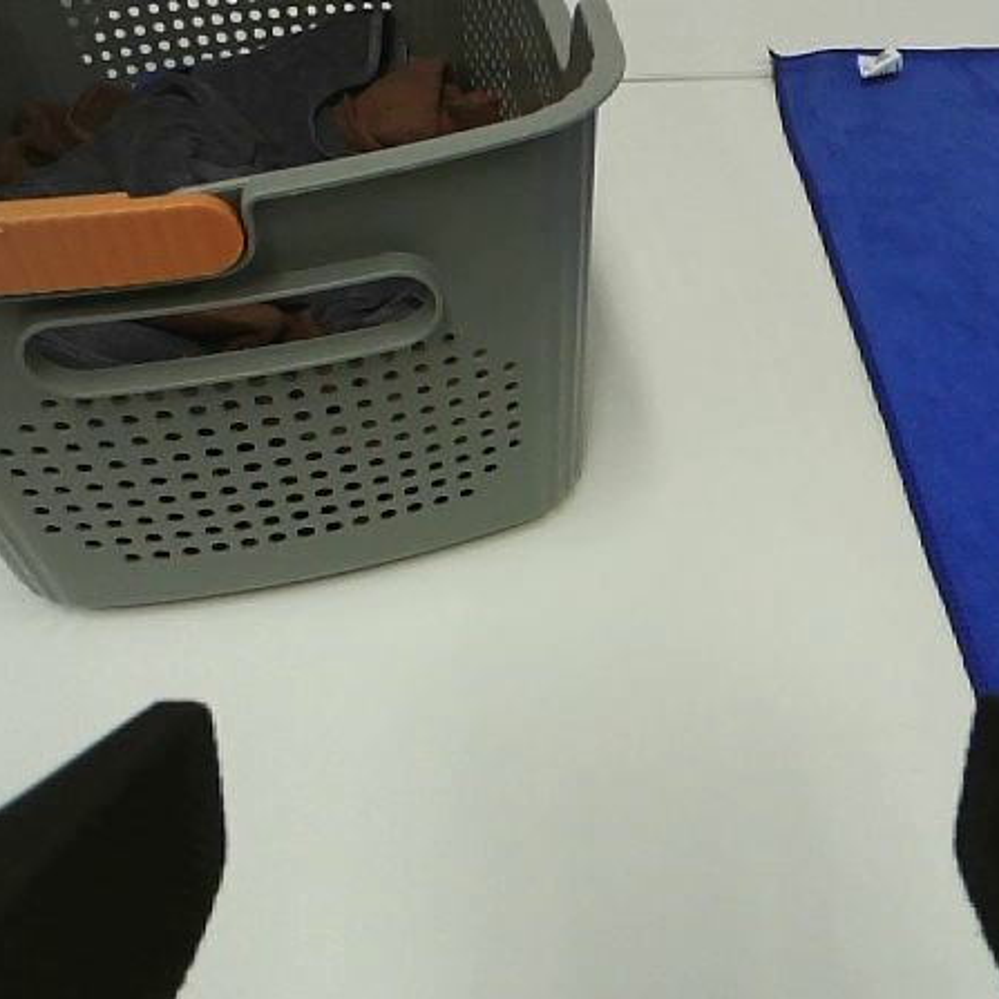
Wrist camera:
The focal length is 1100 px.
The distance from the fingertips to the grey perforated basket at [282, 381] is 26 centimetres.
